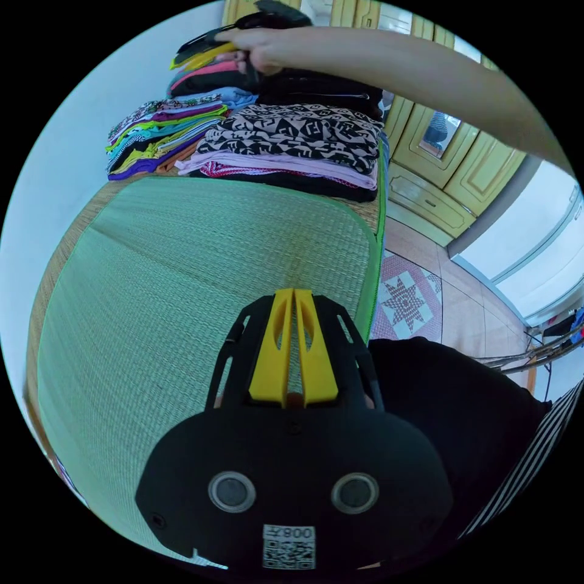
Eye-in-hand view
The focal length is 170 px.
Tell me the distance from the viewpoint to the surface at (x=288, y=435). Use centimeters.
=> 4.4 cm, roughly.
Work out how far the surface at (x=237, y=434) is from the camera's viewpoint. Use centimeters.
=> Approximately 4.3 cm.
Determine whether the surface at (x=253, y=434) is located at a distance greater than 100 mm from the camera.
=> No
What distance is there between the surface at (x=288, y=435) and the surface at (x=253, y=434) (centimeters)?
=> Estimated: 1.1 cm.
